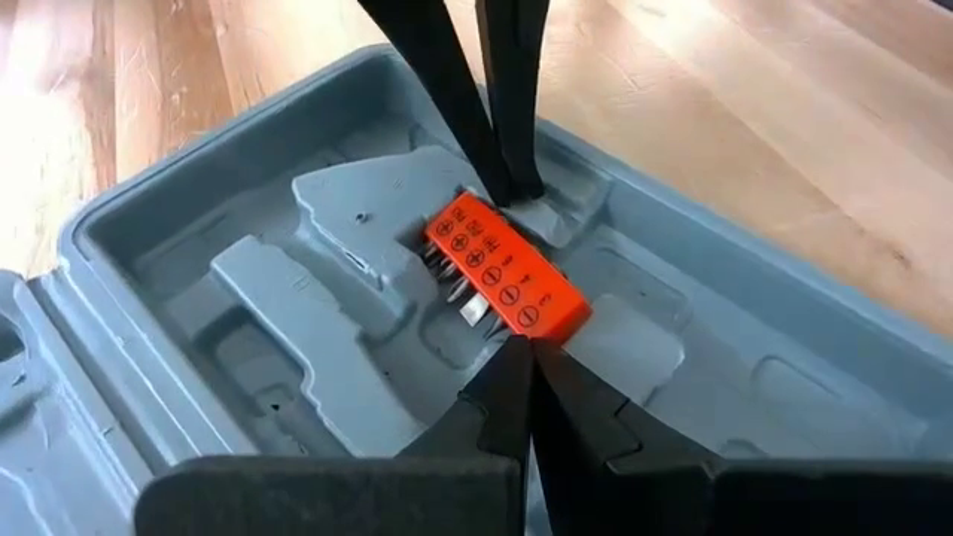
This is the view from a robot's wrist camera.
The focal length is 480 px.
The orange bit holder at pixel (505,279) is how far from the tool case at pixel (745,389) (cm)?
=> 6.7
Work out how far the orange bit holder is from the camera's viewpoint. Report lengths in cm.
=> 12.0
Roughly how long would you say the orange bit holder is (cm)?
=> 4.8
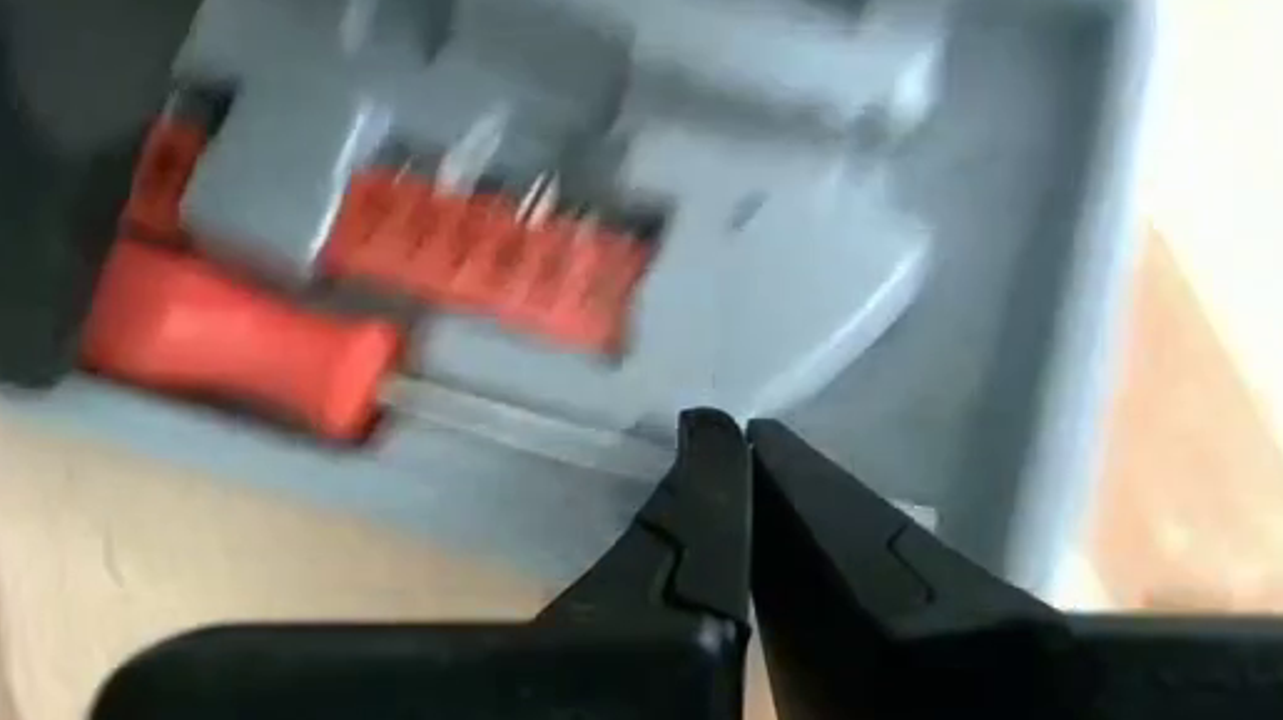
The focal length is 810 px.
Work out how far the red bit holder is from the camera's viewpoint. Report lengths in cm.
=> 12.9
Roughly how long would you say the red bit holder is (cm)?
=> 4.9
